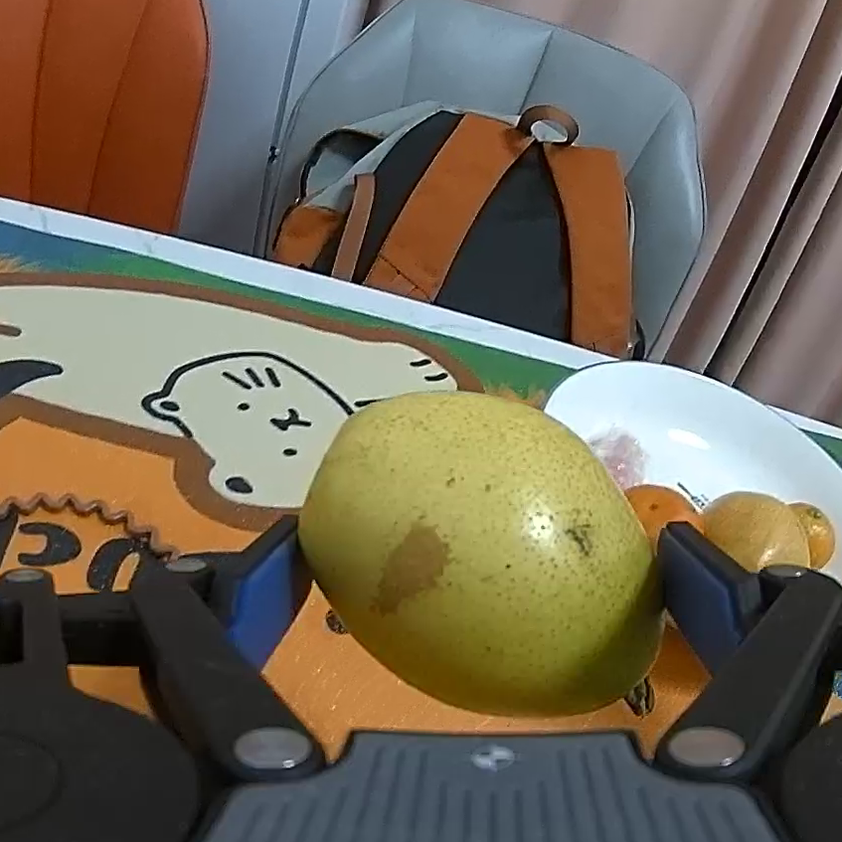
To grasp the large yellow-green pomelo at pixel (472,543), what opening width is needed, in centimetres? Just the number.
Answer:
5.3
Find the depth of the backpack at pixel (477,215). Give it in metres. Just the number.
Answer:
0.698
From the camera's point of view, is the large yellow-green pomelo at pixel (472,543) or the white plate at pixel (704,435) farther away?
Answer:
white plate
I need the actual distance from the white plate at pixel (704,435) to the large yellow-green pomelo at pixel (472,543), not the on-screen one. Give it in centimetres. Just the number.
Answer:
33.7
